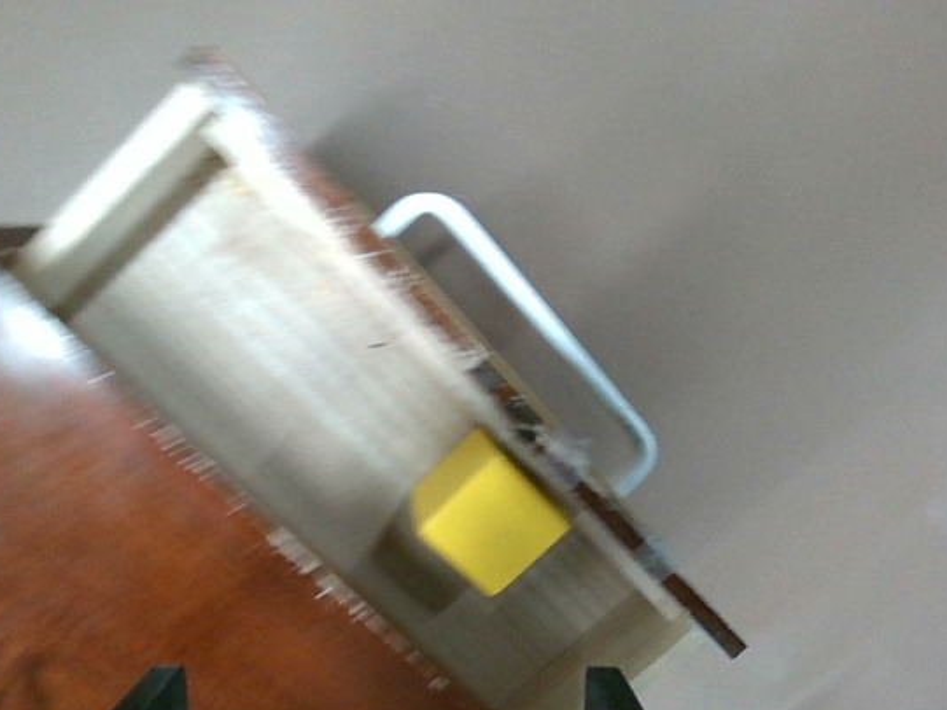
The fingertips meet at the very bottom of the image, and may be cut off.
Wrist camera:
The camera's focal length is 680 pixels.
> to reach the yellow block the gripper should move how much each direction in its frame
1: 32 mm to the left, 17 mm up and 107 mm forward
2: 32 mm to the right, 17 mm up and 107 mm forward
2
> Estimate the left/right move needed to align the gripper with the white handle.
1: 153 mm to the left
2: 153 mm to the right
2
